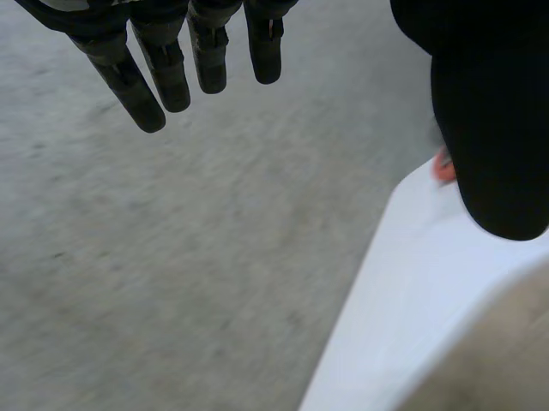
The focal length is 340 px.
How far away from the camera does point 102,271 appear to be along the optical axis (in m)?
0.490

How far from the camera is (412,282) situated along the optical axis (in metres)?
0.474

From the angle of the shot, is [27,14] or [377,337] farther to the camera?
[27,14]

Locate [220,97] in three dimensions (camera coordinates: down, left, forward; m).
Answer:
(-0.238, 0.116, 0.717)

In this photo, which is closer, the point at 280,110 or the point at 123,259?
the point at 123,259

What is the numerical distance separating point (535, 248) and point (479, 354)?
0.117m

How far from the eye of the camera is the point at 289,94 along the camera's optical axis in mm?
809

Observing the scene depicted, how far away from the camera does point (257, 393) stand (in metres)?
0.505

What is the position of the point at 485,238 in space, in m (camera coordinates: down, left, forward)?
(0.036, -0.249, 0.397)

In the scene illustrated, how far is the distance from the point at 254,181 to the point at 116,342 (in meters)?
0.359

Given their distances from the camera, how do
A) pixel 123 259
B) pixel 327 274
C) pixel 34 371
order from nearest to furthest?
1. pixel 34 371
2. pixel 123 259
3. pixel 327 274

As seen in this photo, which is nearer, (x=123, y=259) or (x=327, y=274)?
(x=123, y=259)

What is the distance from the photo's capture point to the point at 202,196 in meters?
0.606

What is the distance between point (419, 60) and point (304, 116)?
621 mm

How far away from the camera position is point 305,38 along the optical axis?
3.027 ft

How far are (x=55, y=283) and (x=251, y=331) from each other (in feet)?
0.960

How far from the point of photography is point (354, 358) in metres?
0.478

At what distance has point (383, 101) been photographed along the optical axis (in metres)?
0.954

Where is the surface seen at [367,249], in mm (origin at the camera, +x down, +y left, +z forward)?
(87, -193, 706)

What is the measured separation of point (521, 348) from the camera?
10.68 inches

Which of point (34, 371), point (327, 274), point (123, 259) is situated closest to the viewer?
point (34, 371)

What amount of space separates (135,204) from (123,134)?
137mm

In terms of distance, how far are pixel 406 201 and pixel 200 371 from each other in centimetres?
49.5
